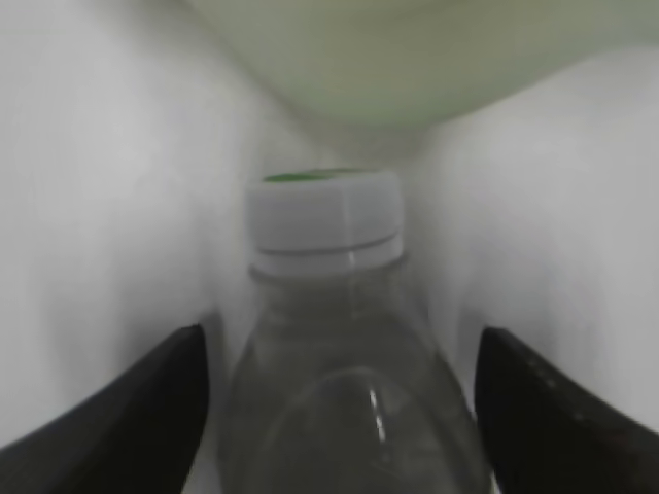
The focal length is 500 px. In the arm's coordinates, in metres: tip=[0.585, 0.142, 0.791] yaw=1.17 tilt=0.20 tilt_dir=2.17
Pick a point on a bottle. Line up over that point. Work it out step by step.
Bottle: pixel (369, 62)
Going straight down, the gripper lands at: (332, 345)
Gap right in the picture ≈ 0.009 m
Gap up in the picture ≈ 0.074 m
Picture right, in the arm's axes = (cos(yaw), sin(yaw)) = (cos(1.17), sin(1.17)) = (0.390, 0.921)
Picture up, in the arm's axes = (-sin(yaw), cos(yaw)) = (-0.921, 0.390)
Move = gap right × picture right + gap up × picture up = 0.009 × (0.390, 0.921) + 0.074 × (-0.921, 0.390) = (-0.065, 0.037) m
Goal = tip + move = (0.585, 0.142) + (-0.065, 0.037) = (0.520, 0.179) m
Distance to move = √((-0.065)² + 0.037²) = 0.075 m
Lined up already (within 0.02 m)? 0.075 ≥ 0.02, so no
